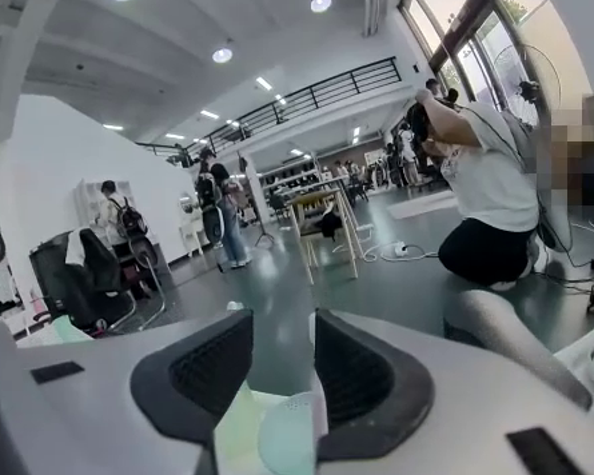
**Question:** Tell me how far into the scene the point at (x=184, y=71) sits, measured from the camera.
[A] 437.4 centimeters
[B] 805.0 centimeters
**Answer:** A

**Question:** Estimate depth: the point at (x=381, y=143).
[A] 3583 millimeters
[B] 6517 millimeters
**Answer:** B

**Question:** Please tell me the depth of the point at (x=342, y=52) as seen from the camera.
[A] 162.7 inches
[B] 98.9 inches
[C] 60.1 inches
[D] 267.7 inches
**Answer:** A

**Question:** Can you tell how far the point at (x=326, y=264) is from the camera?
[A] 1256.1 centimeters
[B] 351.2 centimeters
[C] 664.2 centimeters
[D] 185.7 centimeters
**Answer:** D

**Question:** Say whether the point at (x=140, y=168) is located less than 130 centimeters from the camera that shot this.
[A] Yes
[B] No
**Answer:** B

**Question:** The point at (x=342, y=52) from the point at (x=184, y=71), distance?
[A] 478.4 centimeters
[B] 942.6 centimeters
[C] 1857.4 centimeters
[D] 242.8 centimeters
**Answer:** A

